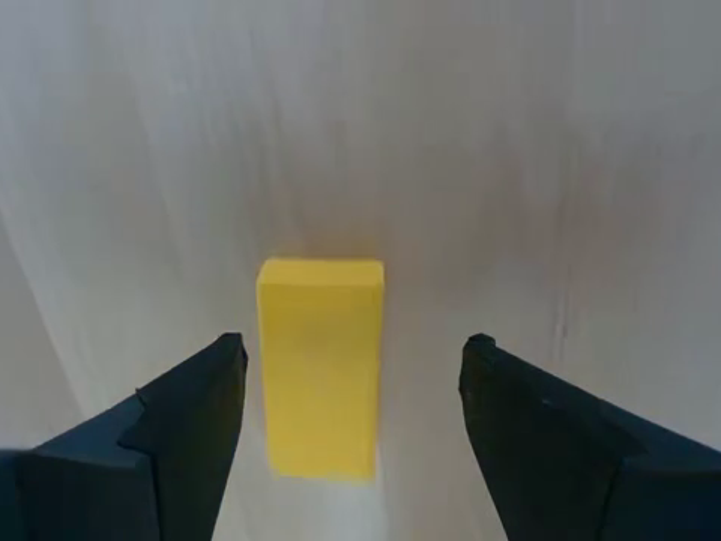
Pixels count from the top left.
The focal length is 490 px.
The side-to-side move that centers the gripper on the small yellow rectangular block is 7 mm left.
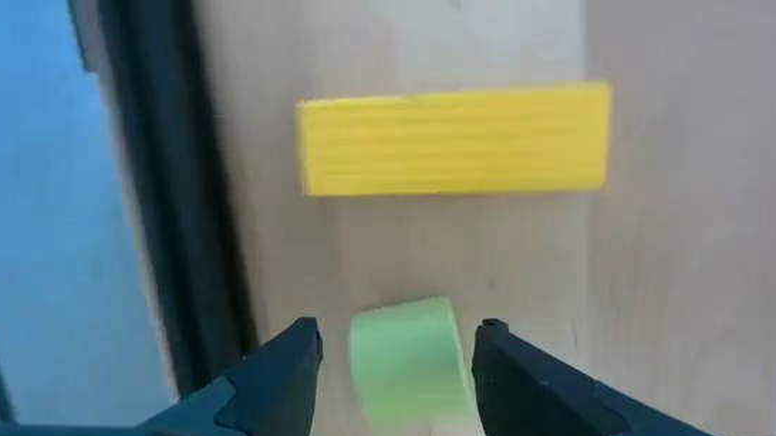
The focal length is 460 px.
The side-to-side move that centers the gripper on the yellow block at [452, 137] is 14 mm right.
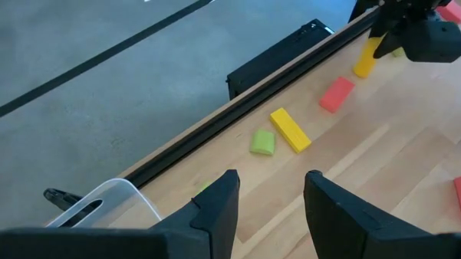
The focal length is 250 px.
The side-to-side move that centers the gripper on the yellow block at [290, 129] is 53 mm right.
